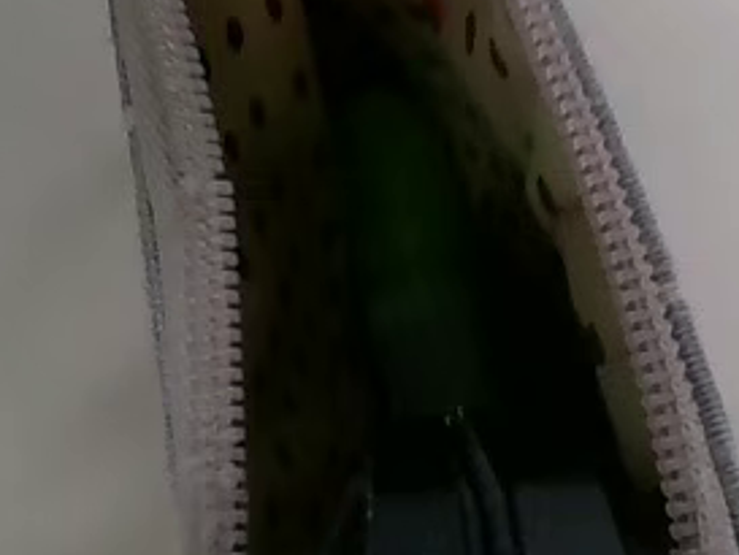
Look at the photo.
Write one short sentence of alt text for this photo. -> A close view into an open zippered pouch with a spotted lining and a dark green object in its shadowy interior.
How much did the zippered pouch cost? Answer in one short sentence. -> The photo doesn't show what the pouch cost, so I can't tell.
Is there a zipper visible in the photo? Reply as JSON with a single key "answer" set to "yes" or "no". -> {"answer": "yes"}
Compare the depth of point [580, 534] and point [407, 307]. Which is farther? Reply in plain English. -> Checking point [580, 534] against point [407, 307], the farther from the camera turns out to be point [407, 307].
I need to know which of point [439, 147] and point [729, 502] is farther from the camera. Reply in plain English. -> For point [439, 147] versus point [729, 502], the deeper object is point [439, 147].
